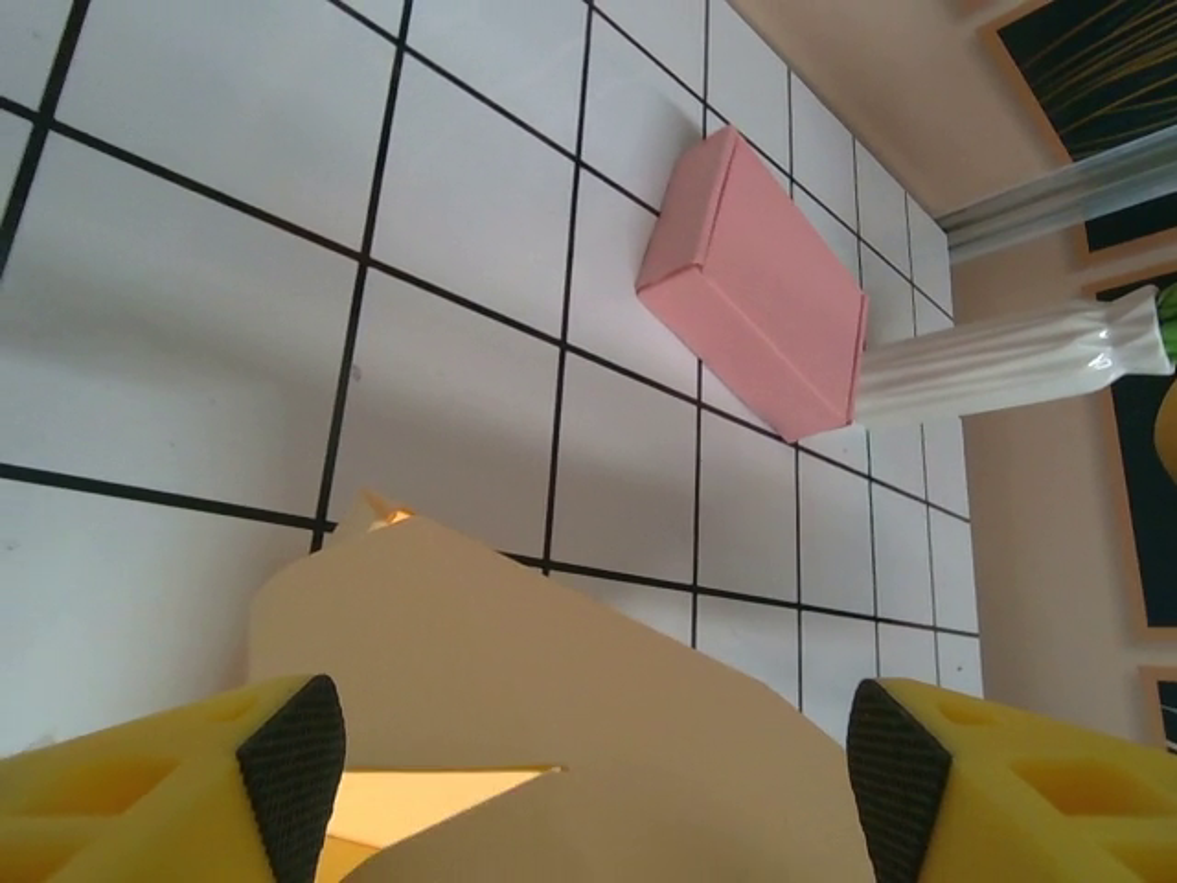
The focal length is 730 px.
Need depth of the pink box from the camera. Use a full sentence.
The pink box sits 14.6 in from the camera.
Measure longest side of the pink box. Use a full sentence.
In real life, the pink box is about 6.7 in long.
